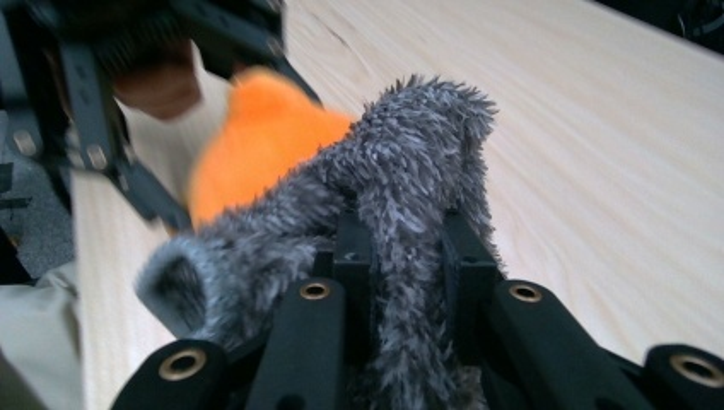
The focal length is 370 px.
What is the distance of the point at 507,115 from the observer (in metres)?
0.317

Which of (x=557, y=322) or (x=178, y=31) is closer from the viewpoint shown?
(x=557, y=322)

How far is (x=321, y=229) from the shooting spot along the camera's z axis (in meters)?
0.094

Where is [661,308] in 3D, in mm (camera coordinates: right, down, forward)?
(167, 58, 205)

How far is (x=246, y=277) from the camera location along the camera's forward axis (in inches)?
3.32

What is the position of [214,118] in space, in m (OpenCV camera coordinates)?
(-0.124, -0.072, 0.311)

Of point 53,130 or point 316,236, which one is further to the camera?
point 53,130

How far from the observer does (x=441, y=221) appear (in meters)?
0.088

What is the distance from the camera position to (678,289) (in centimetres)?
21.3

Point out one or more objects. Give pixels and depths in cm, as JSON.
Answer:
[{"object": "plush", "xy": [258, 139], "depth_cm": 11.3}, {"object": "grey cloth", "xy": [410, 163], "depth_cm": 8.7}]

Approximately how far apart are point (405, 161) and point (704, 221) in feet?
0.886

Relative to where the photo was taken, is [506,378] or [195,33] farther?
[195,33]

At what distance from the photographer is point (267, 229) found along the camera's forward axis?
0.092 m

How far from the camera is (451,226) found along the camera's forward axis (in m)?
0.086

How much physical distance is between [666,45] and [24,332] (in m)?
0.656

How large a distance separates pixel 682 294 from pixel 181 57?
0.303 m

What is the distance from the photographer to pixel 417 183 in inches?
3.43

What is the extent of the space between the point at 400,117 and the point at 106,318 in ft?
0.652
